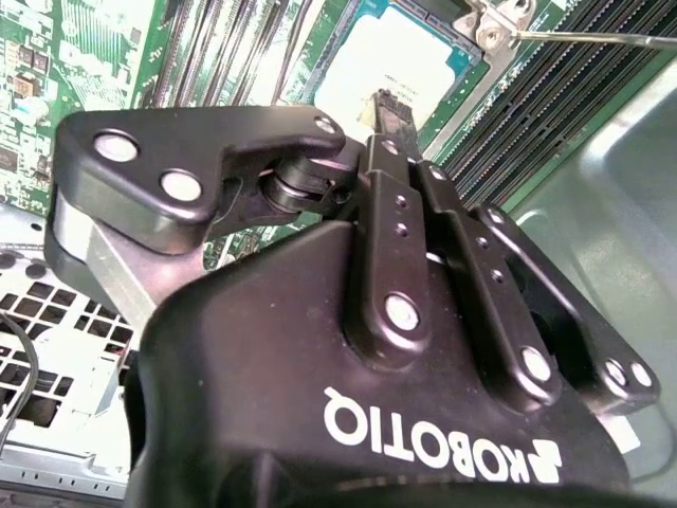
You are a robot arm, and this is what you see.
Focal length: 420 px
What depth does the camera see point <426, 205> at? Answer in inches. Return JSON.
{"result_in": 4.1}

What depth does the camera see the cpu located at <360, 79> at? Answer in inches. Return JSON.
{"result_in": 6.2}

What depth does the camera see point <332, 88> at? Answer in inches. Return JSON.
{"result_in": 6.4}

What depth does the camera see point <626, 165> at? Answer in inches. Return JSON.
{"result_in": 6.5}

